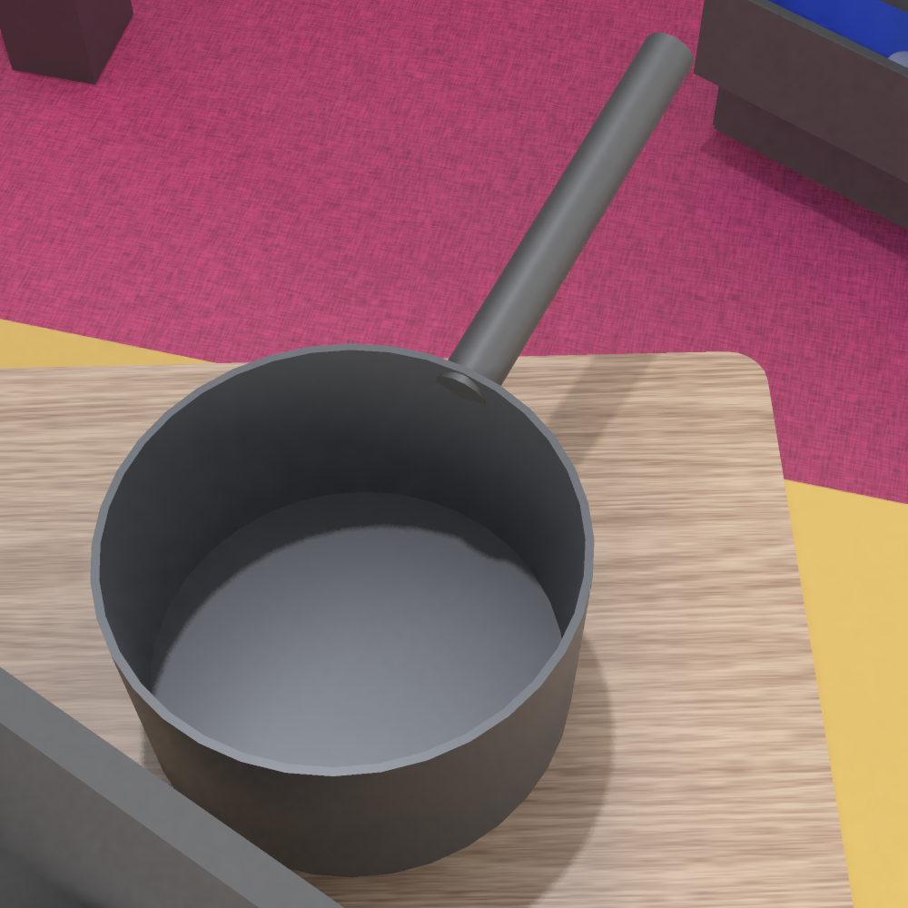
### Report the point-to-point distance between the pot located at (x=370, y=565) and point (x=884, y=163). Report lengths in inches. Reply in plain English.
As the crow flies, the pot located at (x=370, y=565) to point (x=884, y=163) is 48.1 inches.

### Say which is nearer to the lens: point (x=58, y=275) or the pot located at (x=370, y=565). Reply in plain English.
Comparing how far point (x=58, y=275) and the pot located at (x=370, y=565) are from the camera, the nearer is the pot located at (x=370, y=565).

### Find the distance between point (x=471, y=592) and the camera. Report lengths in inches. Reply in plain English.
Point (x=471, y=592) lies at roughly 25.7 inches from the camera.

